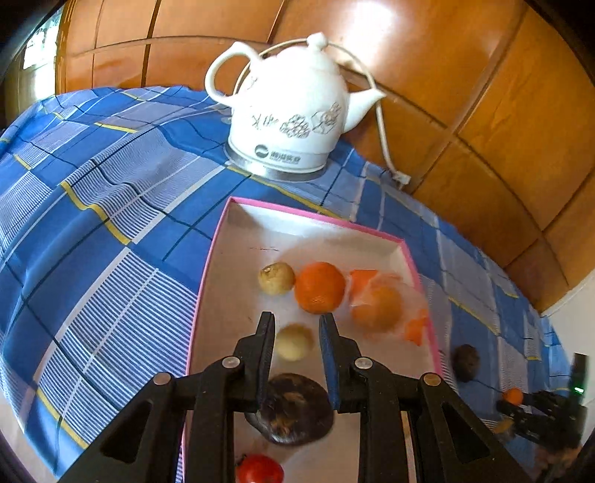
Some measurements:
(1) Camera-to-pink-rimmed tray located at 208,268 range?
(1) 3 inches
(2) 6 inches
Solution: 2
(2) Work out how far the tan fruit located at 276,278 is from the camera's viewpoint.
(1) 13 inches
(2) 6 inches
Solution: 2
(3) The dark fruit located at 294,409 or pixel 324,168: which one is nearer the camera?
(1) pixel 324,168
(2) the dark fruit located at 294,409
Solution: 2
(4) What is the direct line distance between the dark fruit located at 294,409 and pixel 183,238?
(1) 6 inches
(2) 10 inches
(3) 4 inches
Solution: 1
